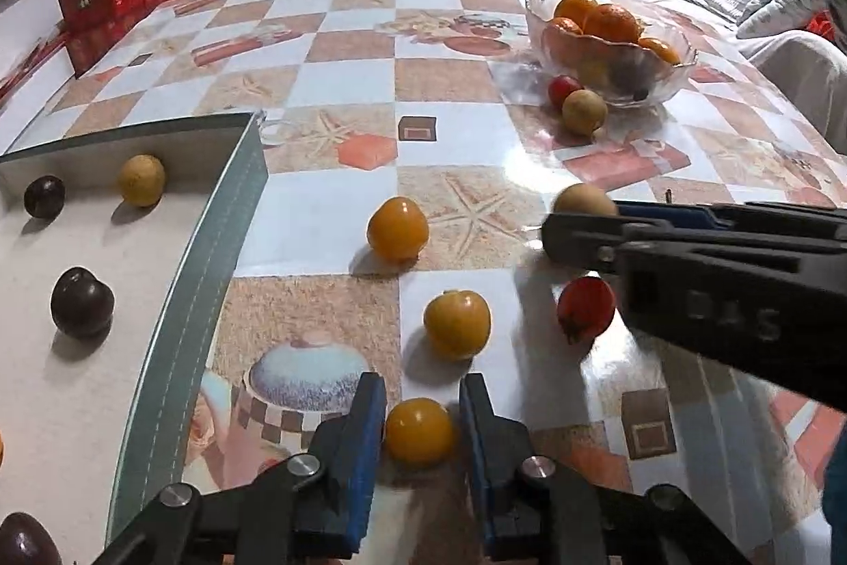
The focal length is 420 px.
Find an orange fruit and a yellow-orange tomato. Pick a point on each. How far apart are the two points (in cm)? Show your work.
Orange fruit: pixel (397, 232), depth ≈ 14.9 cm
Yellow-orange tomato: pixel (420, 432), depth ≈ 10.9 cm
Difference in the image plane ≈ 5.9 cm
Depth difference = 14.9 − 10.9 = 4.0 cm
Distance = √(difference in the image plane² + depth difference²) = √(5.9² + 4.0²) = 7.1 cm
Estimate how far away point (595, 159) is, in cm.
20.7
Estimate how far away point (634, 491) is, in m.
0.11
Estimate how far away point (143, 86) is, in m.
0.26
